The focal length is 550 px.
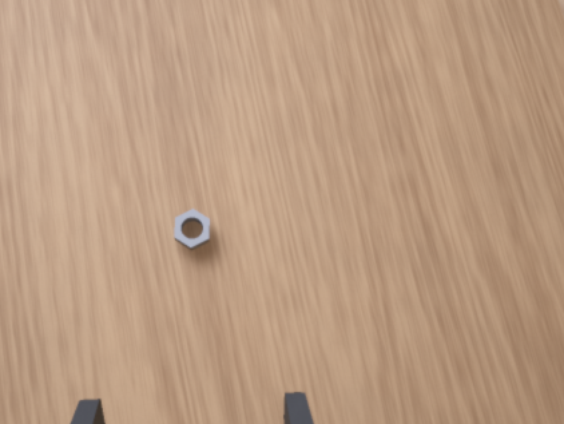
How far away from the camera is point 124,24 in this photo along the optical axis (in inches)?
11.18

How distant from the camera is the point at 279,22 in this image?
0.29m

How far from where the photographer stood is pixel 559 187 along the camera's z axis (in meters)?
0.29

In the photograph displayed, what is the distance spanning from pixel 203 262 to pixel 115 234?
0.04 metres

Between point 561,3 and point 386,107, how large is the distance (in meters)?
0.12

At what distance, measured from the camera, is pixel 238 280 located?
259 millimetres

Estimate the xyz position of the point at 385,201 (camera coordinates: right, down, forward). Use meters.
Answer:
(0.050, -0.005, 0.277)

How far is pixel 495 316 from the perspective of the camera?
26.9 cm

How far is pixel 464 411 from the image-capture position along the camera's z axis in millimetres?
257

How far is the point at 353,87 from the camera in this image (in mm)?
290

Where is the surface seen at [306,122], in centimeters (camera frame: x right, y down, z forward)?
(1.2, -4.5, 28.2)

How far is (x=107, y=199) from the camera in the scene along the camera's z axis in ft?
0.86
